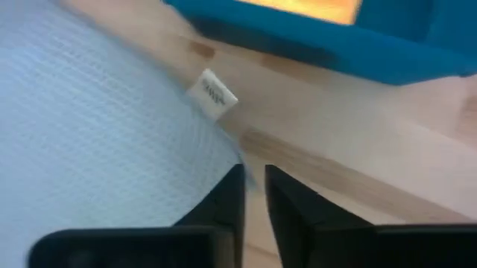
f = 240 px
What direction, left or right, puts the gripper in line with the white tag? left
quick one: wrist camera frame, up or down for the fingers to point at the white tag up
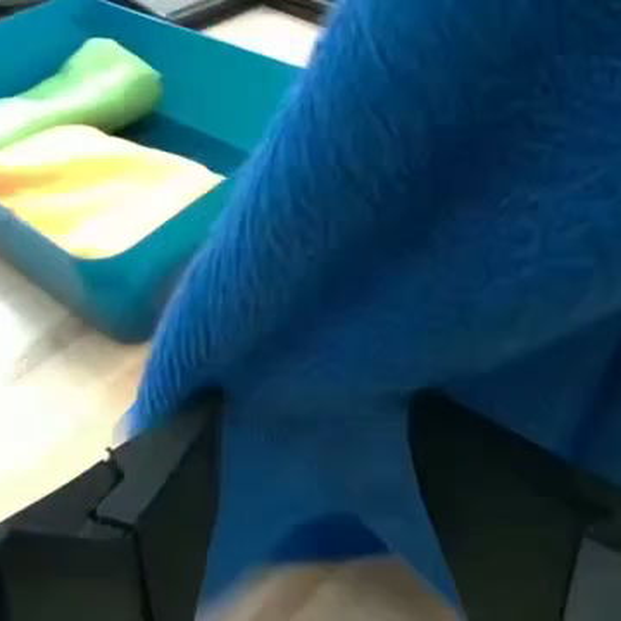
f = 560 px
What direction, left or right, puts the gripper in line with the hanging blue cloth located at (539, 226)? right
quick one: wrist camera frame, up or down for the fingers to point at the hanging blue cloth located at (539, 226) up
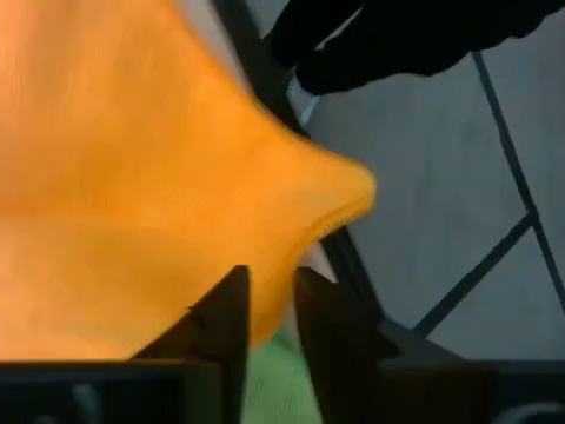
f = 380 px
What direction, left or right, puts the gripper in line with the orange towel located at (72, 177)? left
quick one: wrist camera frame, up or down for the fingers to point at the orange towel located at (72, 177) up
